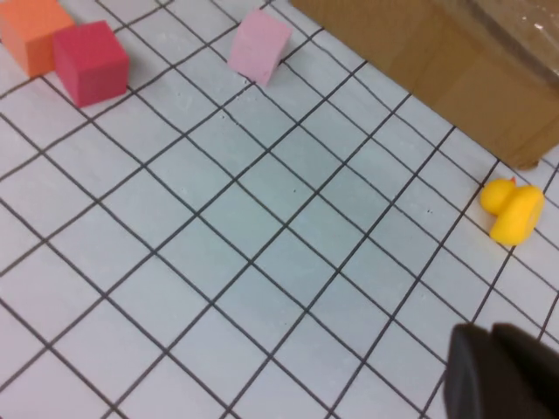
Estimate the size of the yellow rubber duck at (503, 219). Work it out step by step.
Physical size: about 4.4 cm
Edges: (495, 240), (517, 187)
Apparent size = sqrt((517 - 495)^2 + (240 - 187)^2) = 57 px
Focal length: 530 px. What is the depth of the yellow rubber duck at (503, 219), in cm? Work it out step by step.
Depth = focal length * physical size / apparent size = 530 * 4.4 / 57 = 40.9 cm
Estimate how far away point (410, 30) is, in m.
0.42
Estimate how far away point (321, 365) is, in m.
0.33
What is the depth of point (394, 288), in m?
0.37
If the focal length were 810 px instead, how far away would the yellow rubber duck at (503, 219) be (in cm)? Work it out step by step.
Depth = focal length * physical size / apparent size = 810 * 4.4 / 57 = 62.5 cm
